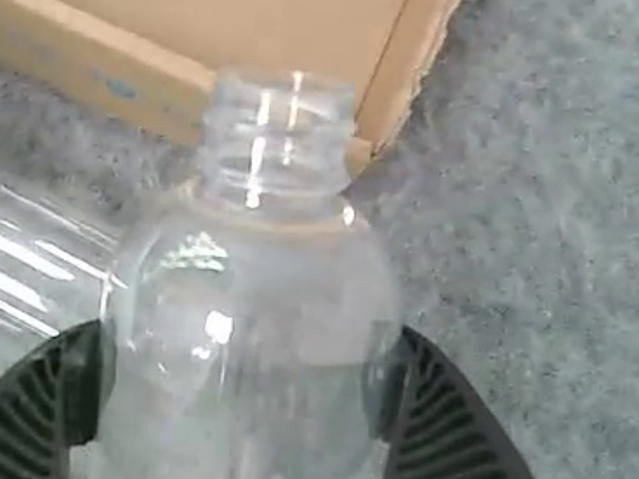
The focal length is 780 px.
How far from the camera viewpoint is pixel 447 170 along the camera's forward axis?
25.3cm

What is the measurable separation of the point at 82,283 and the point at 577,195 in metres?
0.160

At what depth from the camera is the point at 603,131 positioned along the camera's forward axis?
0.896ft

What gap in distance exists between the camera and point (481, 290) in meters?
0.248

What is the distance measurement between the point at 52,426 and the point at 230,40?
17.2cm

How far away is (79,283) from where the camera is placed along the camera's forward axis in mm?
222

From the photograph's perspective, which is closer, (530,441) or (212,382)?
(212,382)

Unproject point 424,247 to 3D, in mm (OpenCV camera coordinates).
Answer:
(32, 2, 244)

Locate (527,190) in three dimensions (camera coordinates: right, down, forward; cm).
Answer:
(6.6, -1.6, 25.9)

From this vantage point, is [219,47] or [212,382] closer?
[212,382]

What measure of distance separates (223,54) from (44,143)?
0.063 metres

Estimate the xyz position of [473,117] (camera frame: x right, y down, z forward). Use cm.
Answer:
(5.0, -4.0, 26.1)

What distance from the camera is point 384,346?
0.134 meters

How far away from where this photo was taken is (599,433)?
0.244m

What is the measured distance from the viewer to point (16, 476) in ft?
0.306

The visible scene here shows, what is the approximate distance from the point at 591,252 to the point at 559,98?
5.3 centimetres

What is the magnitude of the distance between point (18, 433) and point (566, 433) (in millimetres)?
183

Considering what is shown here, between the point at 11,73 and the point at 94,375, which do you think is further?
the point at 11,73

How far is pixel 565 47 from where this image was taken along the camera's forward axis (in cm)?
27.7

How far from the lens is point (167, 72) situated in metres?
0.187

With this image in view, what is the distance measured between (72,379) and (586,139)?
0.681 feet
